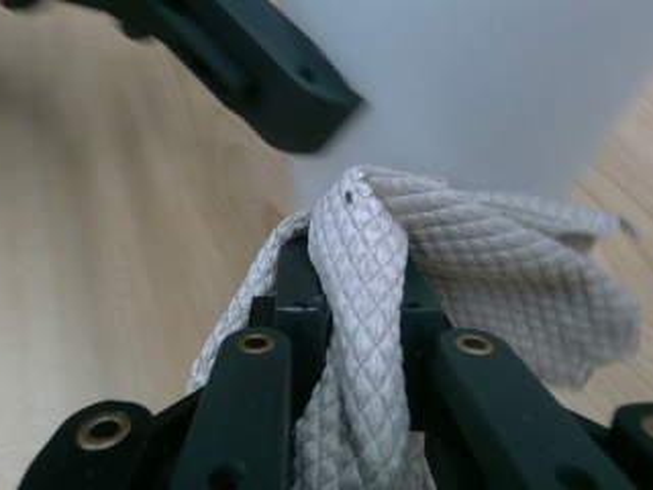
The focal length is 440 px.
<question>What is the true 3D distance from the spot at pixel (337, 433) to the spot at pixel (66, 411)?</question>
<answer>Straight line: 0.116 m.</answer>
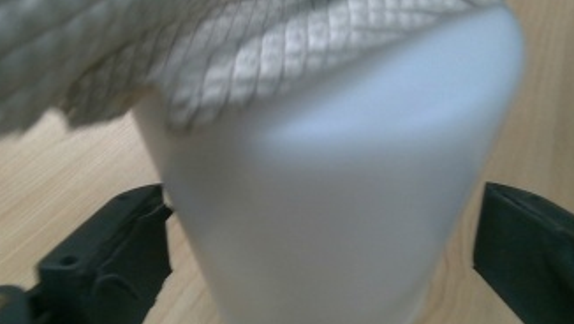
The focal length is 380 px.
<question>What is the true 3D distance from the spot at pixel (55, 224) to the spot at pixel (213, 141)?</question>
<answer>Straight line: 0.178 m.</answer>
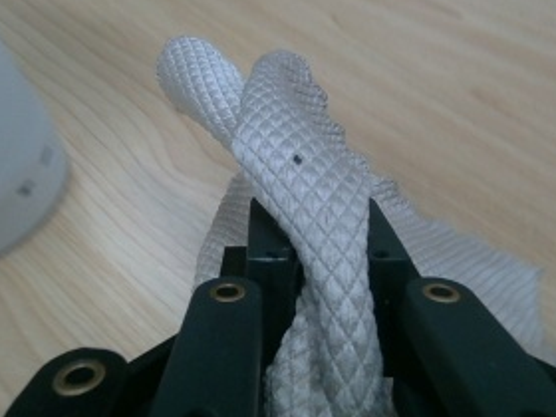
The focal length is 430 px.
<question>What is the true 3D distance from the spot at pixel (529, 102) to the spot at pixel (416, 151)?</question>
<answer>Straight line: 0.069 m.</answer>
